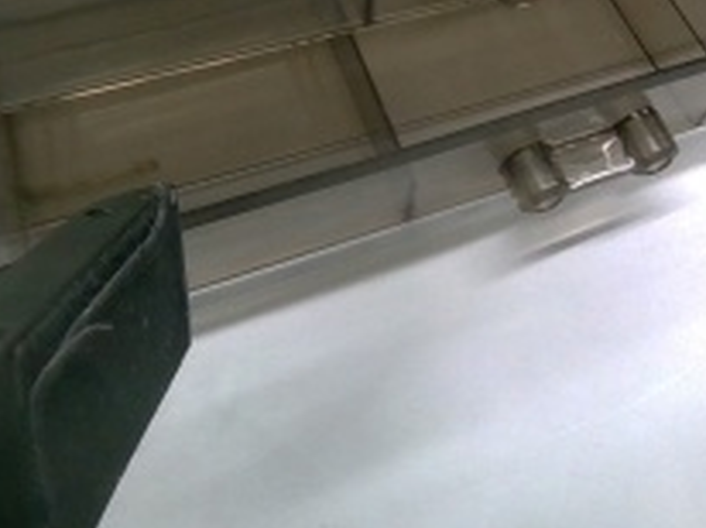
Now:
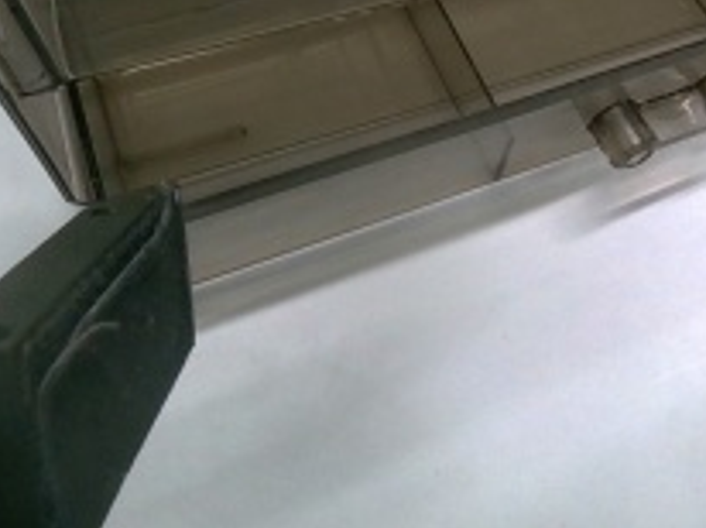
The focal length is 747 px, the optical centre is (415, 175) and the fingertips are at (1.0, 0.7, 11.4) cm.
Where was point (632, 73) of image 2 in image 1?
[547, 114]
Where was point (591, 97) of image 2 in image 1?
[504, 138]
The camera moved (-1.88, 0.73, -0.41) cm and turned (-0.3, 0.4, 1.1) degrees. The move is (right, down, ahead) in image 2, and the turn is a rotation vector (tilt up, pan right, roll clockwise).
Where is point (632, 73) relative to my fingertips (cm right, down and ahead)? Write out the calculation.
Match in image 1: (547, 114)
Lens distortion: small
Without the rotation = (547, 114) rotated by (0.3, -0.4, -1.1) degrees = (540, 108)
Shift in x = 540 - 632 = -92 px
Pixels from centre = 540 - 415 = 125 px
Depth = (focal length · move right - pixels from centre · move ahead) / shift = (747 · (-1.88) - 125 · (-0.41)) / (-92) = (-1404.36 - (-51.25)) / (-92) = -1353.11 / (-92) = 14.7 cm
Right of the camera = (x - centre x) · depth / focal length = (632 - 415) · 14.7 / 747 = 4.3 cm
Down from the camera = (y - centre y) · depth / focal length = (73 - 175) · 14.7 / 747 = -2.0 cm
Offset = (right, down, depth) - fingertips = (4.3, -2.0, 14.7) - (1.0, 0.7, 11.4) = (3.3, -2.7, 3.3) cm
Between the fingers? no
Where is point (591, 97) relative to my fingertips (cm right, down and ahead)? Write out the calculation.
Match in image 1: (504, 138)
Lens distortion: small
Without the rotation = (504, 138) rotated by (0.3, -0.4, -1.1) degrees = (498, 132)
Shift in x = 498 - 591 = -93 px
Pixels from centre = 498 - 415 = 83 px
Depth = (focal length · move right - pixels from centre · move ahead) / shift = (747 · (-1.88) - 83 · (-0.41)) / (-93) = (-1404.36 - (-34.03)) / (-93) = -1370.33 / (-93) = 14.7 cm
Right of the camera = (x - centre x) · depth / focal length = (591 - 415) · 14.7 / 747 = 3.5 cm
Down from the camera = (y - centre y) · depth / focal length = (97 - 175) · 14.7 / 747 = -1.5 cm
Offset = (right, down, depth) - fingertips = (3.5, -1.5, 14.7) - (1.0, 0.7, 11.4) = (2.5, -2.2, 3.3) cm
Between the fingers? no
